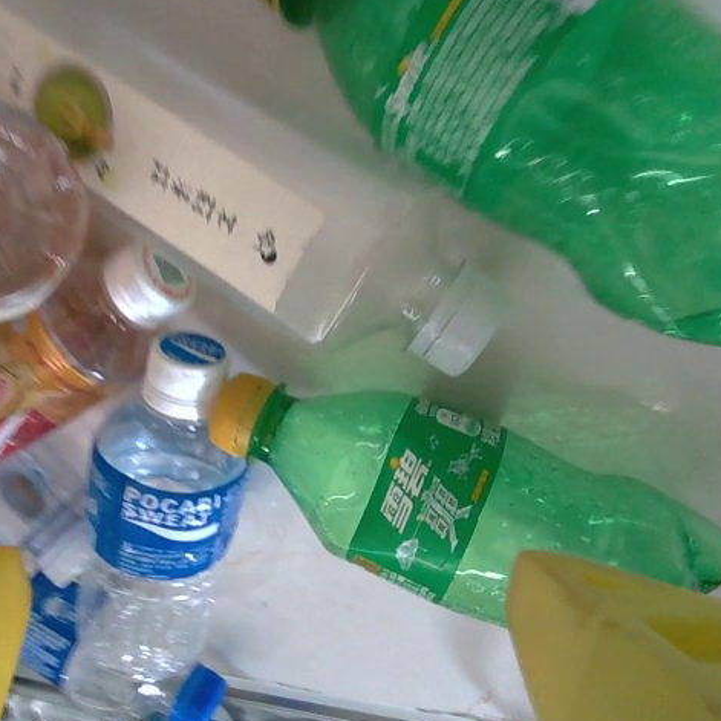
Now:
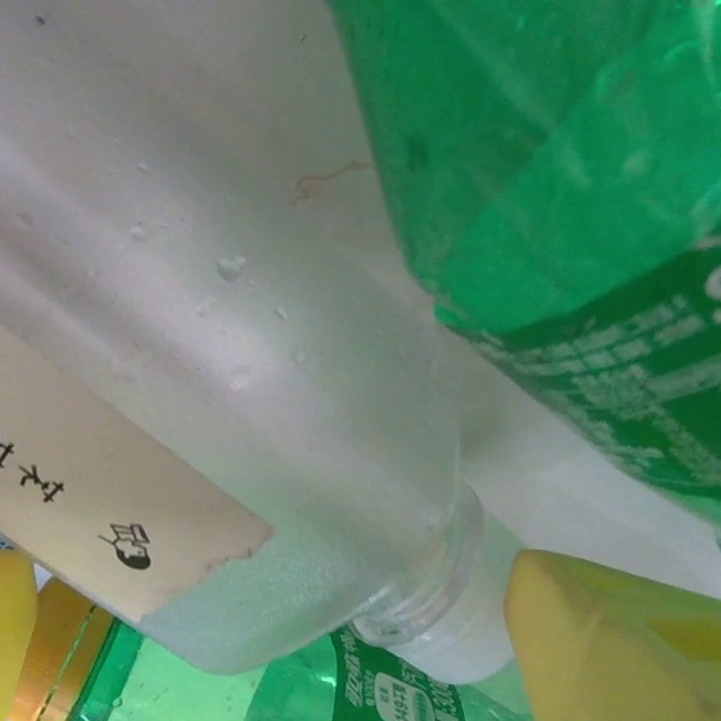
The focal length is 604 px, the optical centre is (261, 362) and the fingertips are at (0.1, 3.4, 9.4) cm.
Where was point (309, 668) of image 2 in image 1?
[393, 398]
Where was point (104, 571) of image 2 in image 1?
[256, 273]
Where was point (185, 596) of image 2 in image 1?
[293, 274]
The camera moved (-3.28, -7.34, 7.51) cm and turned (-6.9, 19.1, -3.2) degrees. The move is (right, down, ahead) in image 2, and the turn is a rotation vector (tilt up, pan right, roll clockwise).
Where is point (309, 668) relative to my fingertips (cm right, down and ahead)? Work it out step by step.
In image 1: (393, 398)
Lens distortion: small
With the camera's turn undone = (393, 398) rotated by (6.9, -19.1, 3.2) degrees = (189, 326)
Disparity in y = 326 - 668 = -342 px
Pixels from centre = 326 - 362 = -36 px
Depth = (focal length × move down - pixels from centre × move ahead) / disparity = (604 × (-7.34) - (-36) × 7.51) / (-342) = (-4433.36 - (-270.36)) / (-342) = -4163 / (-342) = 12.2 cm
Right of the camera = (x - centre x) × depth / focal length = (309 - 261) × 12.2 / 604 = 1.0 cm
Down from the camera = (y - centre y) × depth / focal length = (668 - 362) × 12.2 / 604 = 6.2 cm
Offset = (right, down, depth) - fingertips = (1.0, 6.2, 12.2) - (0.1, 3.4, 9.4) = (0.9, 2.8, 2.8) cm
If I closed now, would that point be between the fingertips? no
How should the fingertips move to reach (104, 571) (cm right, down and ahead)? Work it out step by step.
In image 1: (256, 273)
Lens distortion: small
With the camera's turn undone = (256, 273) rotated by (6.9, -19.1, 3.2) degrees = (51, 182)
Disparity in y = 182 - 571 = -389 px
Pixels from centre = 182 - 362 = -180 px
Depth = (focal length × move down - pixels from centre × move ahead) / disparity = (604 × (-7.34) - (-180) × 7.51) / (-389) = (-4433.36 - (-1351.8)) / (-389) = -3081.56 / (-389) = 7.9 cm
Right of the camera = (x - centre x) × depth / focal length = (104 - 261) × 7.9 / 604 = -2.1 cm
Down from the camera = (y - centre y) × depth / focal length = (571 - 362) × 7.9 / 604 = 2.7 cm
Offset = (right, down, depth) - fingertips = (-2.1, 2.7, 7.9) - (0.1, 3.4, 9.4) = (-2.2, -0.7, -1.5) cm
If I closed now, would that point be between the fingertips? maybe
